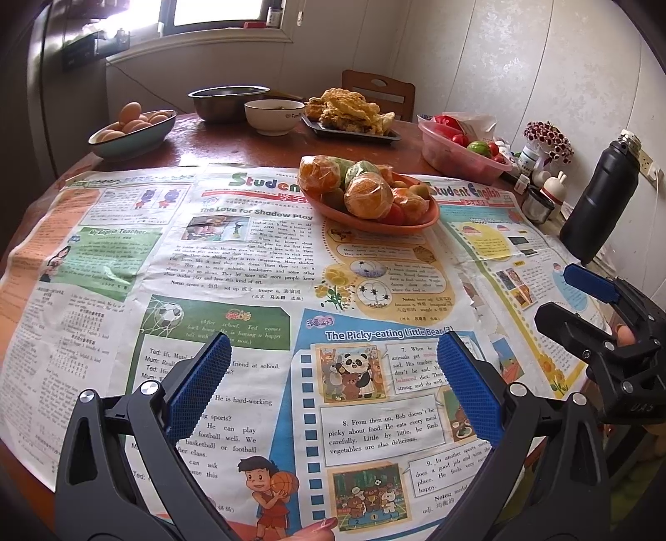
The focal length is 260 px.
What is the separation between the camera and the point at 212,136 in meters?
0.397

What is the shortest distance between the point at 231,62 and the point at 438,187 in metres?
1.148

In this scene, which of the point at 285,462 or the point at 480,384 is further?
the point at 285,462

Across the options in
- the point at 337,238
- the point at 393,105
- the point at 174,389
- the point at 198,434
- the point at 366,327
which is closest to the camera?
the point at 174,389

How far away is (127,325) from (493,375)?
0.208m

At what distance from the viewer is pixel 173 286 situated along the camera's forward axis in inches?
6.45

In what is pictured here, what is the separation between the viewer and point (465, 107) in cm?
86.4

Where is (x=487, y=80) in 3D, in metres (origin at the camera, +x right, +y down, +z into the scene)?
(0.641, -0.772, 0.704)

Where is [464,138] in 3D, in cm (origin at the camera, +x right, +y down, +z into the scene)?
(29.6, -28.7, 46.9)

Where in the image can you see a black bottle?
(600, 208)

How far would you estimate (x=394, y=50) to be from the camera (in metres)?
1.065

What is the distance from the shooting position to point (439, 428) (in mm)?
126

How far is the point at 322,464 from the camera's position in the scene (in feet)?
0.345

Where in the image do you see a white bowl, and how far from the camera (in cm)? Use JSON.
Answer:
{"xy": [274, 117], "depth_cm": 37.7}

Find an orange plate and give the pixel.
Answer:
(421, 225)

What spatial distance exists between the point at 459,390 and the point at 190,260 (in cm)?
20.0

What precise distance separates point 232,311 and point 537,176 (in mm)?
752

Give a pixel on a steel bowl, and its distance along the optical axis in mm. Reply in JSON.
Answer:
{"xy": [229, 100], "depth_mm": 400}

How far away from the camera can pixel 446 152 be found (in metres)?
0.387

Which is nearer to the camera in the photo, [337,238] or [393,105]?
[337,238]

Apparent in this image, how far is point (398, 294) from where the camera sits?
0.202m
